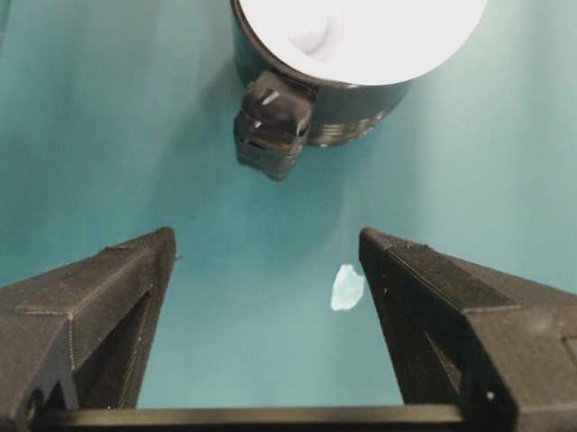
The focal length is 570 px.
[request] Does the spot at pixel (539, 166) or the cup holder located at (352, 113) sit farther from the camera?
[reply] the spot at pixel (539, 166)
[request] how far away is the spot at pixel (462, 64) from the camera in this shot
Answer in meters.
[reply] approximately 0.256 m
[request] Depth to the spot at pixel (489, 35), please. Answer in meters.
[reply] approximately 0.259 m
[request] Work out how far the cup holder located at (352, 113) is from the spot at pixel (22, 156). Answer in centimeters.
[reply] approximately 13.9 cm
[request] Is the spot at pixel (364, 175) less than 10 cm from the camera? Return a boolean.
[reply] false
